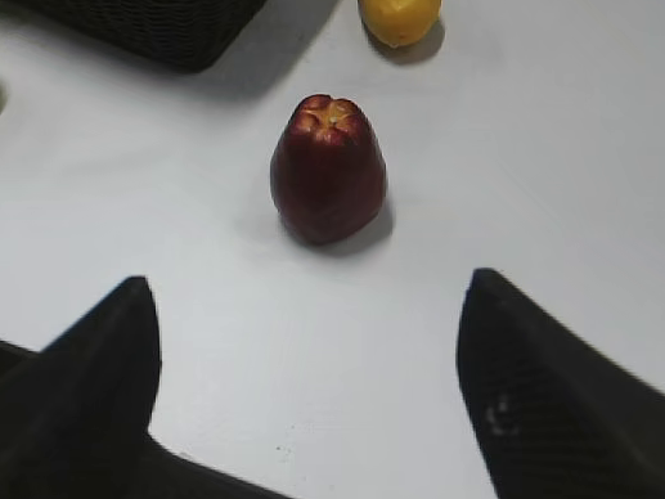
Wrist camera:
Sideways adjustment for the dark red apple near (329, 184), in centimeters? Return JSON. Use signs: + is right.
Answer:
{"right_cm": 1.3}
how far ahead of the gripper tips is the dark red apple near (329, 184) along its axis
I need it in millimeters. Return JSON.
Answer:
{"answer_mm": 212}
